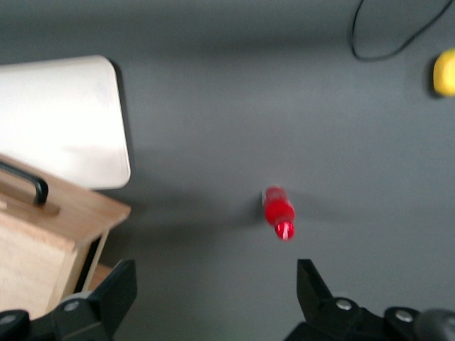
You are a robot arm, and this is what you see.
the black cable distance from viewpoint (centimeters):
53
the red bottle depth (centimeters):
45
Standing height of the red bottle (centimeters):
19
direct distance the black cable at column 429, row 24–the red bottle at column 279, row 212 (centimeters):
47
